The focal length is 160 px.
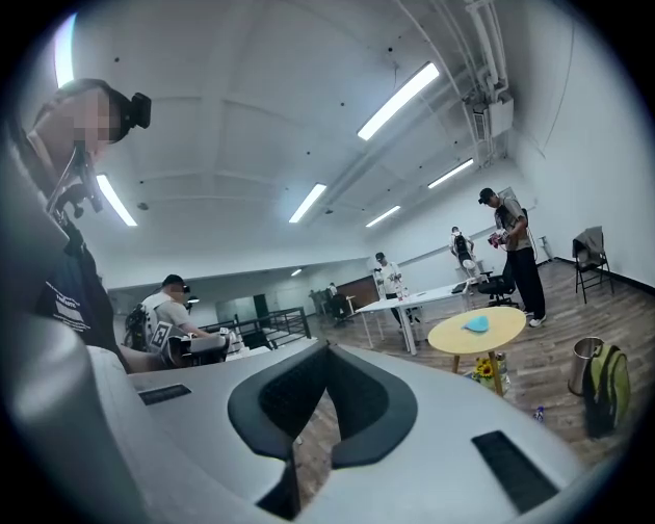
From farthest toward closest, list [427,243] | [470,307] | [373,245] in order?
1. [373,245]
2. [427,243]
3. [470,307]

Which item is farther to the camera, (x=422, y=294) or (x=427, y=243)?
(x=427, y=243)

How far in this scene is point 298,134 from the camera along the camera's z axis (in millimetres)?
2367

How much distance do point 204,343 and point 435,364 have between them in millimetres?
2322

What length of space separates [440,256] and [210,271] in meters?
6.813

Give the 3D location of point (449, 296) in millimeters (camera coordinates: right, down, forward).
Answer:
(1417, 405, 1543)

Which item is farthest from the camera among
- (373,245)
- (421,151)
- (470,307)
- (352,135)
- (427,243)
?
(373,245)

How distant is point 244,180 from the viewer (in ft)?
9.900

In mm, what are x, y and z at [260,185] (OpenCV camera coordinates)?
(-1564, -1785, 3306)

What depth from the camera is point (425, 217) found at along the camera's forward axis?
491.3 cm

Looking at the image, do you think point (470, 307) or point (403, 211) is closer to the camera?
point (470, 307)

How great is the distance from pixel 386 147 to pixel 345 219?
10.342 feet

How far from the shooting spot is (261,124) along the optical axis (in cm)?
198.8

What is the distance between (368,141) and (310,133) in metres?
1.222

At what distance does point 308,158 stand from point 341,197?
1640mm

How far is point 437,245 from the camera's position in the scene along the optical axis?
471.5 cm

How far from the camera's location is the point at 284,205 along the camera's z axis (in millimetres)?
4133

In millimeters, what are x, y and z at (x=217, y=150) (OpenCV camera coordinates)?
(-1967, -2008, 2129)

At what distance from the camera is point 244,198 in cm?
336.2

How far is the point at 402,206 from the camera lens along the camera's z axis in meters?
5.183

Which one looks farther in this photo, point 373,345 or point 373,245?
point 373,245

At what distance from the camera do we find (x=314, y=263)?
5.198m

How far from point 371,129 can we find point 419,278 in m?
5.251
